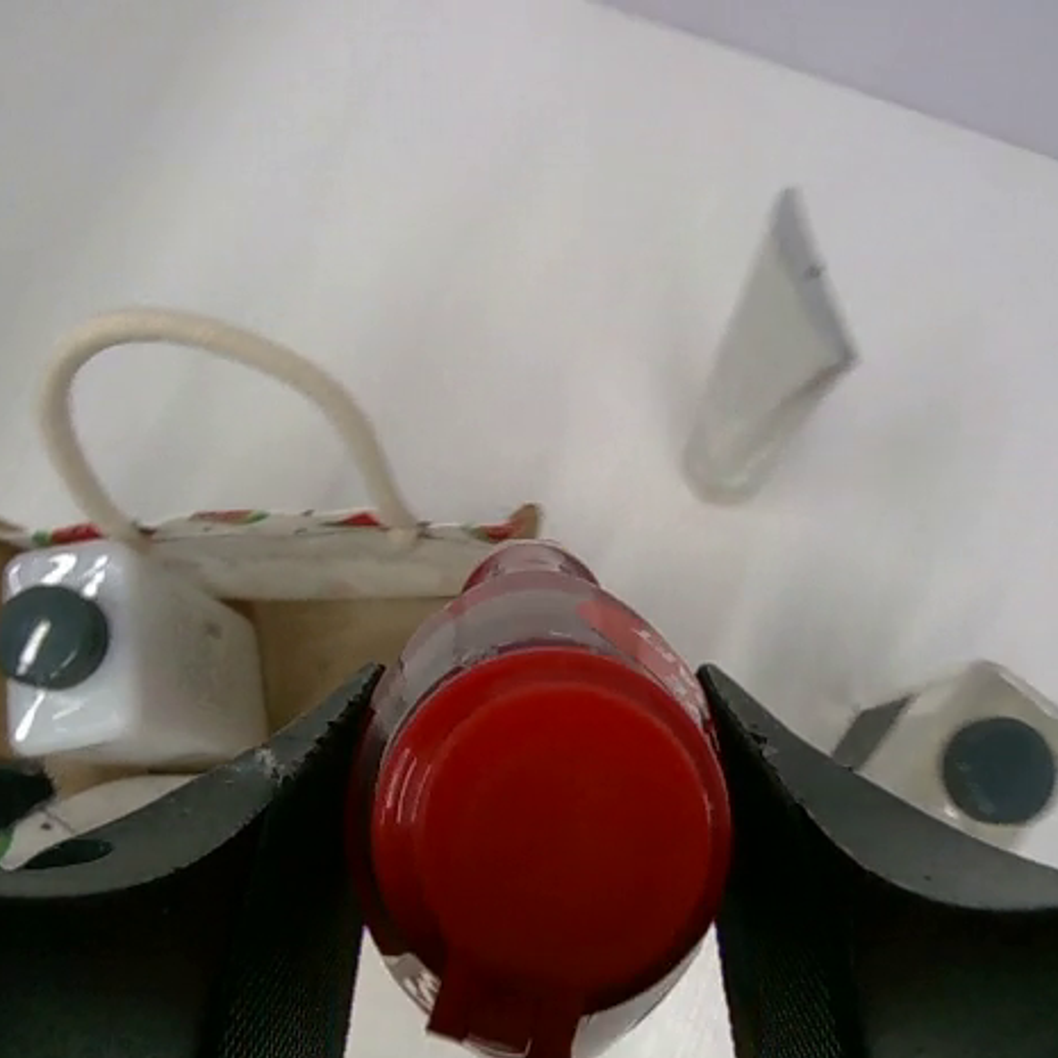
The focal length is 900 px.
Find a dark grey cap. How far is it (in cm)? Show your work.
Location: (48, 638)
Edge pixels: (50, 585), (50, 688)
Span in pixels = 688 − 585 = 103 px
Real span ≈ 3.5 cm
Depth = focal length × real span ÷ span in pixels = 900 × 3.5 ÷ 103 = 30.6 cm
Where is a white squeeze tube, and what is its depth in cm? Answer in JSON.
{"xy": [786, 346], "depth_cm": 34.7}
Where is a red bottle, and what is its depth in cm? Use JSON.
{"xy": [540, 824], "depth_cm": 8.7}
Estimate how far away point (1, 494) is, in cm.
49.5
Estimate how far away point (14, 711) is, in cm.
30.6
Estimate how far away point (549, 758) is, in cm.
8.8
